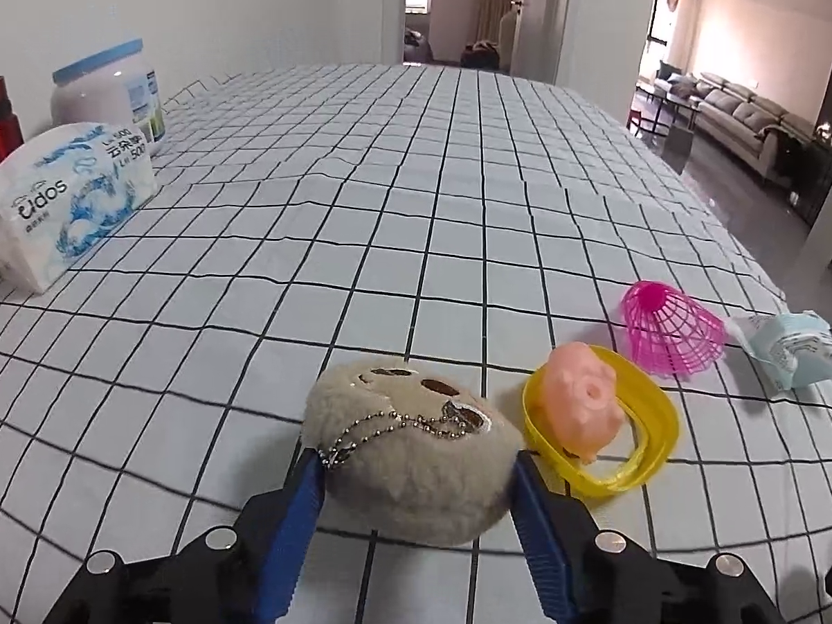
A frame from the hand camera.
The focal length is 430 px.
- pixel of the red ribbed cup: Can't see any red ribbed cup.
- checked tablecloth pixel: (277, 275)
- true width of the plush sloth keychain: 6.5 cm.
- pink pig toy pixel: (579, 397)
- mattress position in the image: Not found.
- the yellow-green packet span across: Not visible.
